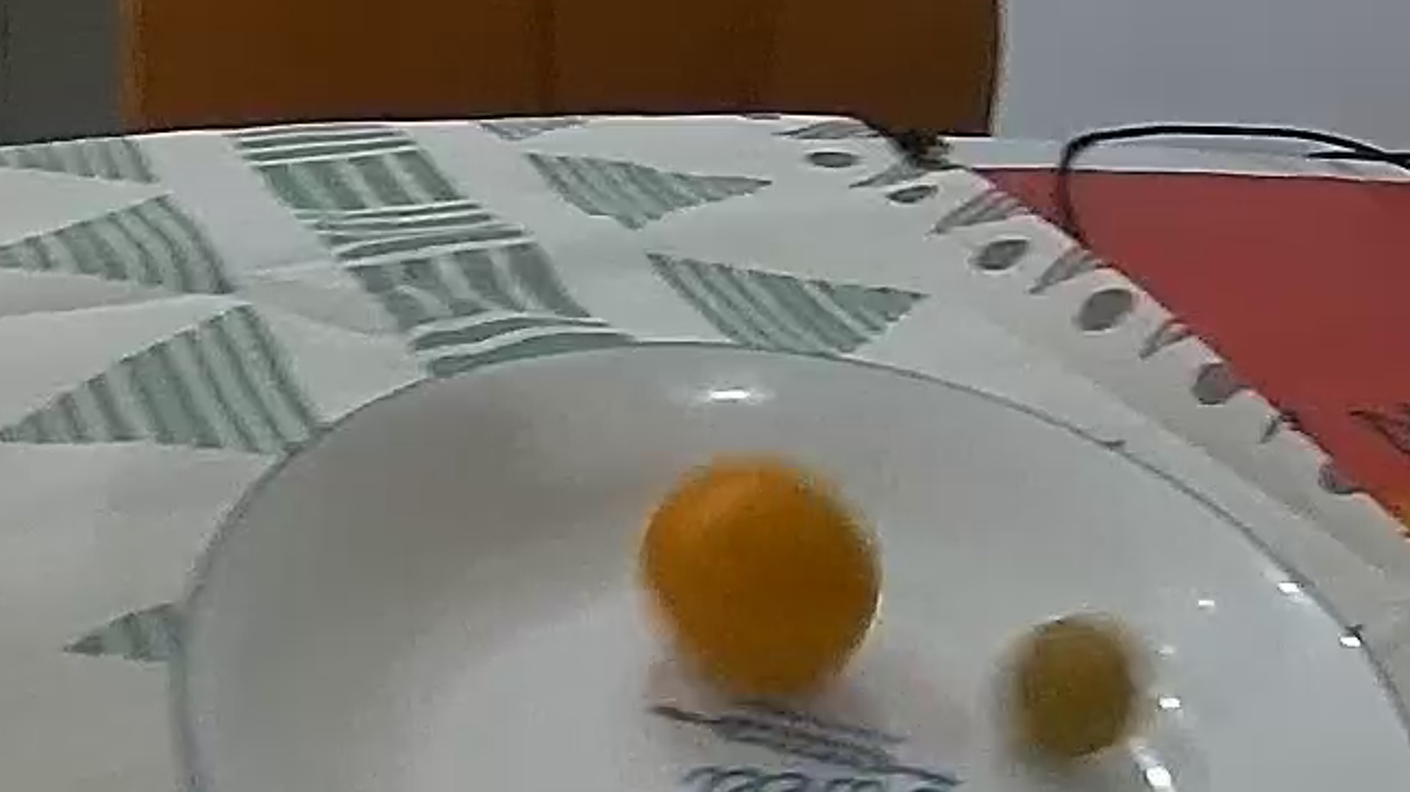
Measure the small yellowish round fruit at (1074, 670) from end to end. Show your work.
Physical size ≈ 2.6 cm
Edges: (1074, 616), (1074, 758)
Apparent size = 758 − 616 = 142 px
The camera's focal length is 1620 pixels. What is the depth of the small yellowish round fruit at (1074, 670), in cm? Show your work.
Distance from the camera = focal length × physical size / apparent size = 1620 × 2.6 / 142 = 29.7 cm
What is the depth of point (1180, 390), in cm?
39.6
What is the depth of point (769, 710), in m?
0.292
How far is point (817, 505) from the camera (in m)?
0.281
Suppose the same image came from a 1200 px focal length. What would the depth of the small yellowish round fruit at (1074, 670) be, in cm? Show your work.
Distance from the camera = focal length × physical size / apparent size = 1200 × 2.6 / 142 = 22.0 cm
